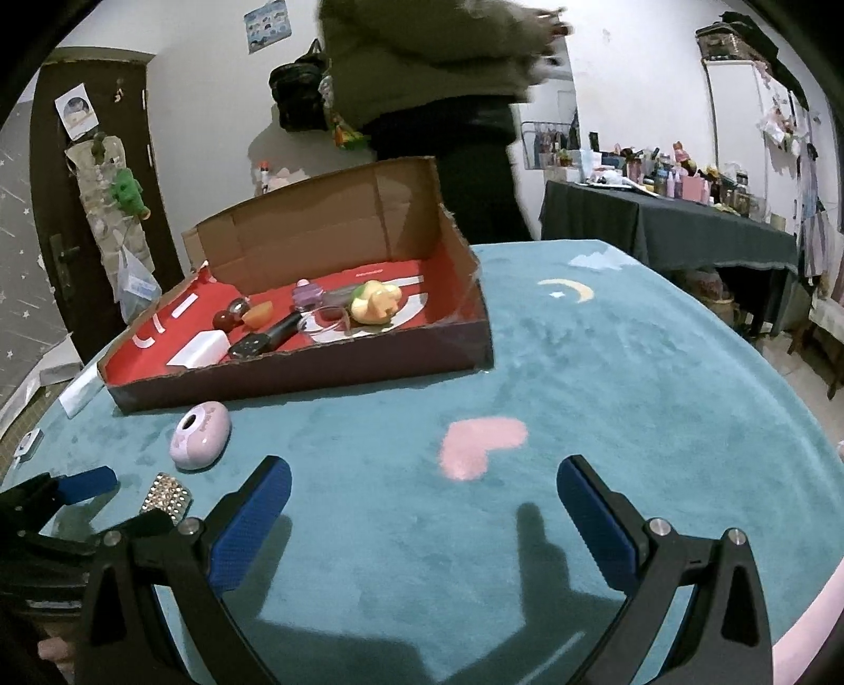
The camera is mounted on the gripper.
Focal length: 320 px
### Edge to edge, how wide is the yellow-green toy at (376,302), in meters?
0.039 meters.

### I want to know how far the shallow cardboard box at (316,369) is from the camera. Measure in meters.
0.198 meters.

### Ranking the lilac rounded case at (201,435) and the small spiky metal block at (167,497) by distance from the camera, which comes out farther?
The lilac rounded case.

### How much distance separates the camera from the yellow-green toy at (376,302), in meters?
0.253 meters.

